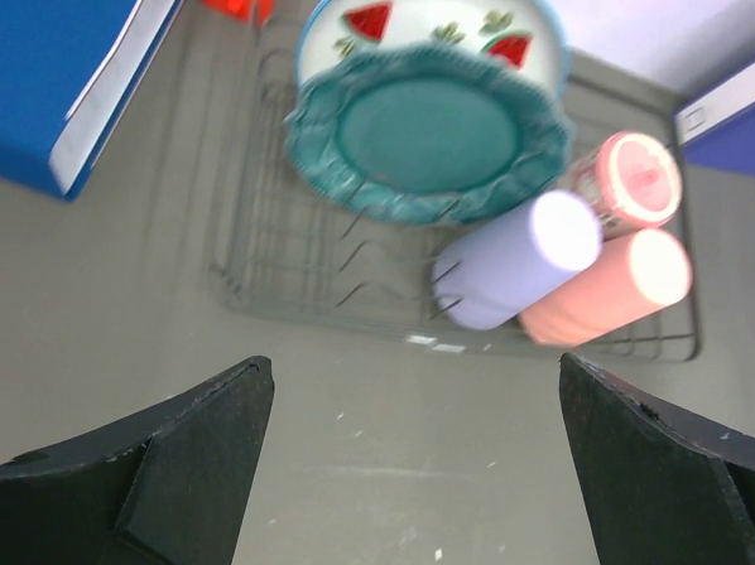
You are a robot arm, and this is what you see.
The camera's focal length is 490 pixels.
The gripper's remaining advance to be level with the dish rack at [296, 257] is 0.220 m.
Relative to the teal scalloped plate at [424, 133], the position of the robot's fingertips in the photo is lower.
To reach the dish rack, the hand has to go left.
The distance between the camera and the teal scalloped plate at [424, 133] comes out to 0.356 m.
